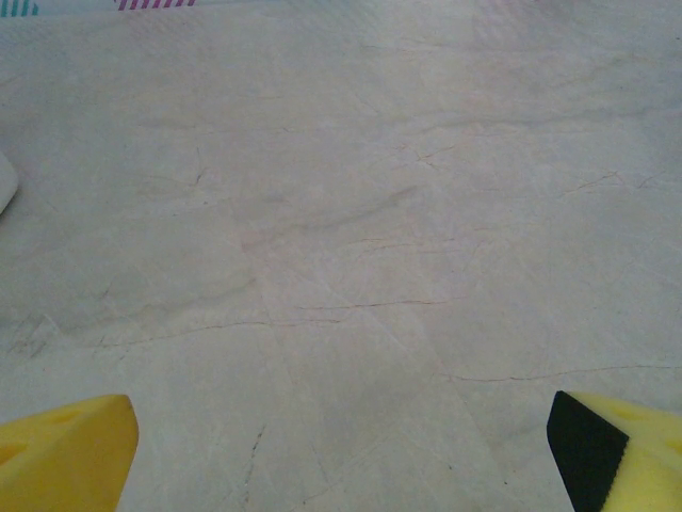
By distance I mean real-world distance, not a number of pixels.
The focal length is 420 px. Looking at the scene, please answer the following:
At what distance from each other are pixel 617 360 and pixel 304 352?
11.9cm

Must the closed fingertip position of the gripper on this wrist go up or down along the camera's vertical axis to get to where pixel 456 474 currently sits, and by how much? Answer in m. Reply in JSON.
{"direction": "down", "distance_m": 0.037}

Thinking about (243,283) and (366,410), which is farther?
(243,283)

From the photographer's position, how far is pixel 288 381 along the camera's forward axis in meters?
0.16

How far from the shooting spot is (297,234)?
208mm

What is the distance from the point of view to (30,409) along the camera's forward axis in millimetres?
167

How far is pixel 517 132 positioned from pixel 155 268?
20.9cm

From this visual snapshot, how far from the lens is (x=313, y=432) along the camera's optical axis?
15.1 cm

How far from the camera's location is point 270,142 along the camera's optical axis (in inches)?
10.04

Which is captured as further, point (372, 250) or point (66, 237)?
point (66, 237)

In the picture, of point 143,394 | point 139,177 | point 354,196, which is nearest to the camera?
point 143,394

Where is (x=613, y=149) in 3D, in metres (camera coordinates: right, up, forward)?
(0.148, 0.058, 0.222)

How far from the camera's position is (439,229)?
201 millimetres

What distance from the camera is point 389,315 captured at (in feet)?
0.58

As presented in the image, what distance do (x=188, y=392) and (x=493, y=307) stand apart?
0.13m

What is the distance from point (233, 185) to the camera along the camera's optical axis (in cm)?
23.5

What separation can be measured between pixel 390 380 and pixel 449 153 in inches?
5.30

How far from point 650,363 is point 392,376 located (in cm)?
9.5

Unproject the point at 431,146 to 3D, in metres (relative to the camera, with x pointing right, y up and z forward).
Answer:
(0.054, 0.063, 0.238)

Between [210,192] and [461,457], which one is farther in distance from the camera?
[210,192]

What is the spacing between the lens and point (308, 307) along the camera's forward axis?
0.598ft

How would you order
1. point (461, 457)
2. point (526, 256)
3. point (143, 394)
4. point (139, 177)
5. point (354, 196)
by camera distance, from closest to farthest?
point (461, 457) → point (143, 394) → point (526, 256) → point (354, 196) → point (139, 177)

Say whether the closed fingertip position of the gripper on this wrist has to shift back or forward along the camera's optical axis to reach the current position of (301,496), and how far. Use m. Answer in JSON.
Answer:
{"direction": "forward", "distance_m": 0.046}

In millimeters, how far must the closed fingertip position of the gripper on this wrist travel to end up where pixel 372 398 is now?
67

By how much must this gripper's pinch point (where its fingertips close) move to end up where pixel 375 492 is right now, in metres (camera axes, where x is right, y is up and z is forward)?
(0.012, -0.043, 0.045)

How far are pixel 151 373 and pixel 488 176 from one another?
0.19m

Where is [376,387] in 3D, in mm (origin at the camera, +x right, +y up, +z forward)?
(15, -49, 158)
